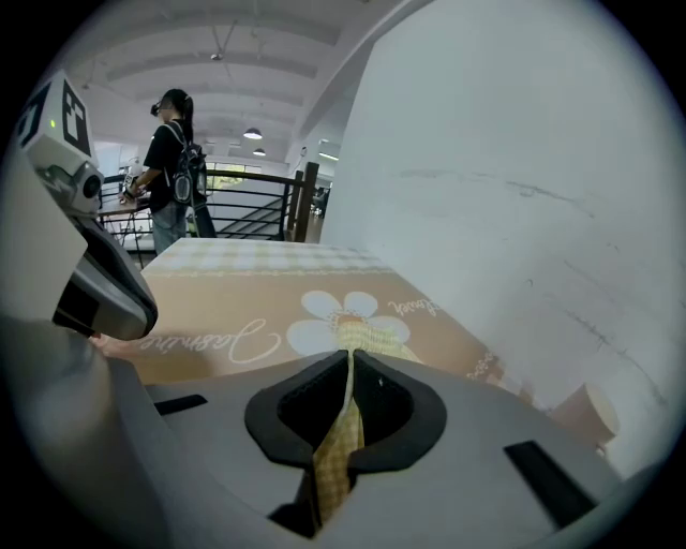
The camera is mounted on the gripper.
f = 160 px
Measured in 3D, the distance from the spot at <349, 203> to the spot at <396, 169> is 307 millimeters.
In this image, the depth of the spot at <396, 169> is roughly 465 millimeters.
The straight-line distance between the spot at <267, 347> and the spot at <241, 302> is 90 millimeters.
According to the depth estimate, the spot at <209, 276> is 235 millimeters from the camera.
